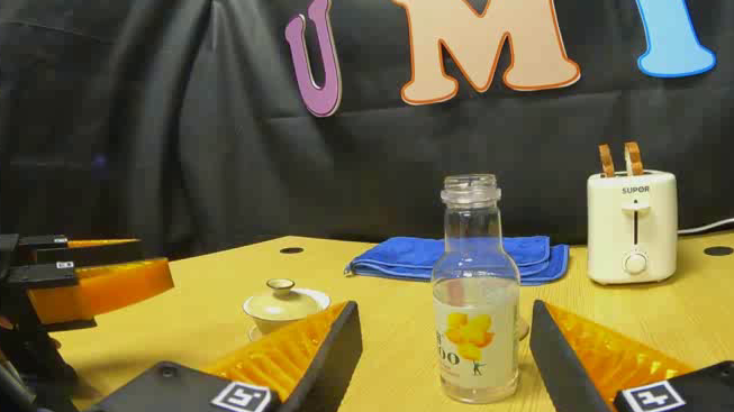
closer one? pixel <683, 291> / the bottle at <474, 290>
the bottle at <474, 290>
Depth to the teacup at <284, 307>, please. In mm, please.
298 mm
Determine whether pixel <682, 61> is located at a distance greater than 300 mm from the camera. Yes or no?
yes
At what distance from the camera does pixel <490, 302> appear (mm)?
190 mm
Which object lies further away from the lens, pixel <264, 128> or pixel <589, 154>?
pixel <264, 128>
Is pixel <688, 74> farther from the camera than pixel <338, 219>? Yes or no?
no
